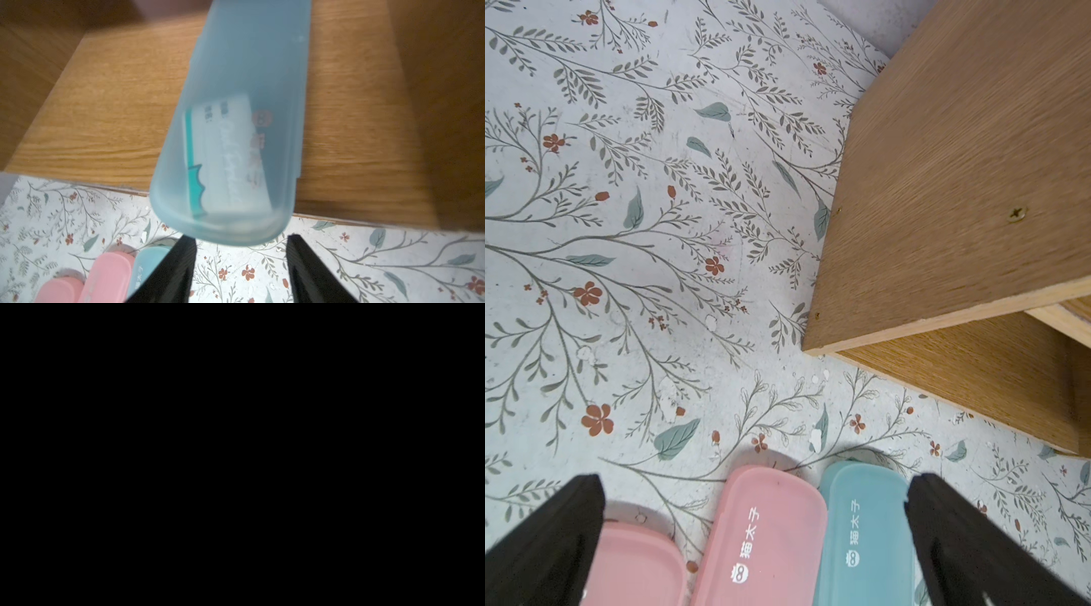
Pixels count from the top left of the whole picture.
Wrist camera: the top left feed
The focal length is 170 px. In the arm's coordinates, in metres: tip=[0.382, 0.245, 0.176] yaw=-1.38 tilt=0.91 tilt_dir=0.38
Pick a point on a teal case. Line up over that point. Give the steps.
Teal case: pixel (236, 131)
Where the gripper would land: (241, 246)
Error right in the image: about 0.004 m
Error up in the image: about 0.051 m
Image right, in the arm's axes = (cos(yaw), sin(yaw)) = (cos(-1.38), sin(-1.38)) = (0.190, -0.982)
Image up, in the arm's axes = (-sin(yaw), cos(yaw)) = (0.982, 0.190)
Move = error right * image right + error up * image up = 0.004 * (0.190, -0.982) + 0.051 * (0.982, 0.190) = (0.051, 0.006) m
Target = tip + move = (0.382, 0.245) + (0.051, 0.006) = (0.433, 0.251) m
Length of the move = sqrt(0.051^2 + 0.006^2) = 0.051 m
Already lined up (within 0.02 m)? 0.051 >= 0.02, so no
